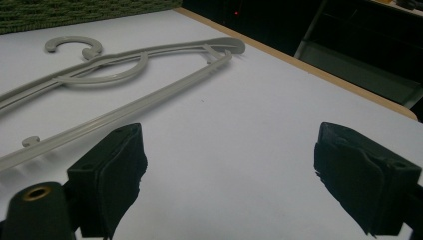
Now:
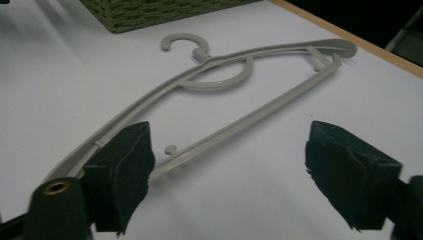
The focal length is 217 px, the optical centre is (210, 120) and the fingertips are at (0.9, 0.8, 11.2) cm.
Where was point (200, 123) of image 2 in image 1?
[80, 116]
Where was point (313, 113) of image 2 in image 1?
[205, 99]
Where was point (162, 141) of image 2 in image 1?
[22, 135]
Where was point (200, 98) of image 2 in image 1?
[84, 93]
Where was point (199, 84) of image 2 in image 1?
[83, 79]
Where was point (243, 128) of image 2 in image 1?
[130, 116]
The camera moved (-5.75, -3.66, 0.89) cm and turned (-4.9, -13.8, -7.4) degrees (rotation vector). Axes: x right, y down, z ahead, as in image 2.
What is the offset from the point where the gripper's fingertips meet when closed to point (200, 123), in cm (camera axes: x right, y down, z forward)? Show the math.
Same point in image 1: (80, 116)
Lens distortion: small
With the camera's turn undone = (80, 116) rotated by (4.9, 13.8, 7.4) degrees = (145, 87)
Disparity in x = 145 - 200 = -55 px
Pixels from centre = 145 - 210 = -65 px
Depth = (focal length × move right - pixels from centre × move ahead) / disparity = (217 × (-5.75) - (-65) × 0.89) / (-55) = (-1247.75 - (-57.85)) / (-55) = -1189.9 / (-55) = 21.6 cm
Right of the camera = (x - centre x) × depth / focal length = (200 - 210) × 21.6 / 217 = -1.0 cm
Down from the camera = (y - centre y) × depth / focal length = (123 - 120) × 21.6 / 217 = 0.3 cm
From the fingertips = (right, down, depth) - fingertips = (-1.0, 0.3, 21.6) - (0.9, 0.8, 11.2) = (-1.9, -0.5, 10.4) cm
Between the fingers? no
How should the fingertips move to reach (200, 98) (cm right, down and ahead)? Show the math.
Same point in image 1: (84, 93)
Lens distortion: small
With the camera's turn undone = (84, 93) rotated by (4.9, 13.8, 7.4) degrees = (150, 66)
Disparity in x = 150 - 200 = -50 px
Pixels from centre = 150 - 210 = -60 px
Depth = (focal length × move right - pixels from centre × move ahead) / disparity = (217 × (-5.75) - (-60) × 0.89) / (-50) = (-1247.75 - (-53.4)) / (-50) = -1194.35 / (-50) = 23.9 cm
Right of the camera = (x - centre x) × depth / focal length = (200 - 210) × 23.9 / 217 = -1.1 cm
Down from the camera = (y - centre y) × depth / focal length = (98 - 120) × 23.9 / 217 = -2.4 cm
From the fingertips = (right, down, depth) - fingertips = (-1.1, -2.4, 23.9) - (0.9, 0.8, 11.2) = (-2.0, -3.2, 12.7) cm
Between the fingers? no
